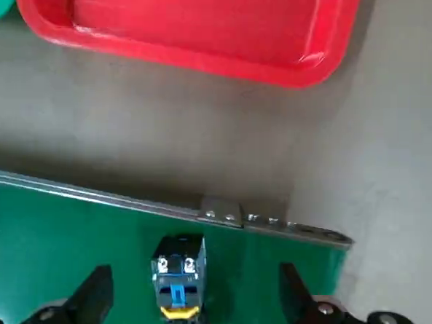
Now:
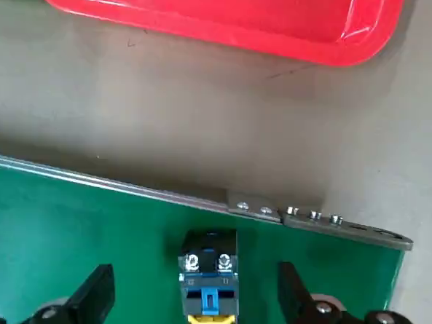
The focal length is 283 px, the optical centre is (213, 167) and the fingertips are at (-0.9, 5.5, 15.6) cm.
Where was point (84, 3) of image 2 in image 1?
[71, 34]
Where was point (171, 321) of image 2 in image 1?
[149, 310]
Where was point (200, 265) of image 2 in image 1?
[169, 267]
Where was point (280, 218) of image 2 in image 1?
[241, 224]
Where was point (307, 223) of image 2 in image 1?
[261, 229]
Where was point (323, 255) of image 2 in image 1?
[277, 254]
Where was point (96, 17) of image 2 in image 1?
[81, 47]
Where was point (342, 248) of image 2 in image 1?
[293, 249]
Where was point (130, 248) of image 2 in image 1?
[115, 251]
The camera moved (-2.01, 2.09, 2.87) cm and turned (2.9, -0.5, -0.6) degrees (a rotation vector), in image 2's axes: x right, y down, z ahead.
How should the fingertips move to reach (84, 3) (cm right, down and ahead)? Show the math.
Match in image 1: (71, 34)
Lens distortion: small
Without the rotation = (71, 34) rotated by (-2.9, 0.5, 0.6) degrees = (78, 50)
Parallax in y = 50 − 3 = 47 px
Pixels from centre = 50 − 167 = -117 px
Depth = (focal length × move down − pixels from centre × move ahead) / parallax = (283 × 2.09 − (-117) × 2.87) / 47 = (591.47 − (-335.79)) / 47 = 927.26 / 47 = 19.7 cm
Right of the camera ≈ -9.1 cm
Down from the camera ≈ -11.6 cm
From the fingertips = (right, down, depth) − fingertips = (-9.1, -11.6, 19.7) − (-0.9, 5.5, 15.6) = (-8.2, -17.1, 4.1) cm
Between the fingers? no
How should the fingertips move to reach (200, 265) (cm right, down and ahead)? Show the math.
Match in image 1: (169, 267)
Lens distortion: small
Without the rotation = (169, 267) rotated by (-2.9, 0.5, 0.6) degrees = (170, 283)
Parallax in x = 170 − 200 = -30 px
Pixels from centre = 170 − 213 = -43 px
Depth = (focal length × move right − pixels from centre × move ahead) / parallax = (283 × (-2.01) − (-43) × 2.87) / (-30) = (-568.83 − (-123.41)) / (-30) = -445.42 / (-30) = 14.8 cm
Right of the camera = (x − centre x) × depth / focal length = (200 − 213) × 14.8 / 283 = -0.7 cm
Down from the camera = (y − centre y) × depth / focal length = (265 − 167) × 14.8 / 283 = 5.1 cm
From the fingertips = (right, down, depth) − fingertips = (-0.7, 5.1, 14.8) − (-0.9, 5.5, 15.6) = (0.2, -0.4, -0.8) cm
Between the fingers? yes
